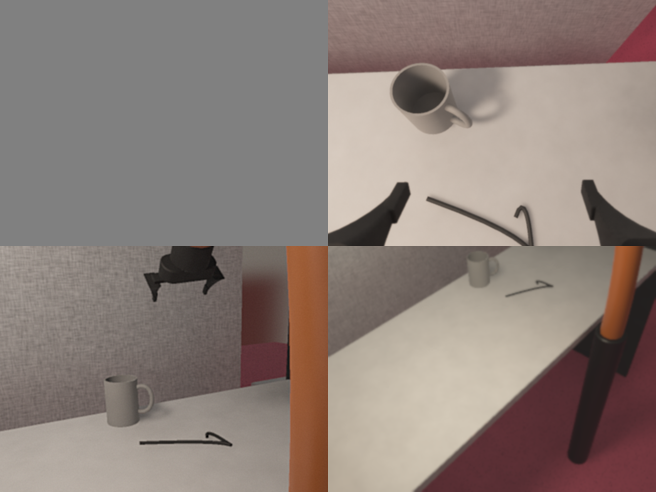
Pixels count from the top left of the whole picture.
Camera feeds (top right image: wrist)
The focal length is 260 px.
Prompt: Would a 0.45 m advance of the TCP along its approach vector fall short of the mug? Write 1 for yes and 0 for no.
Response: 0

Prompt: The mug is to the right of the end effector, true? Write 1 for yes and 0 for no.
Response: 0

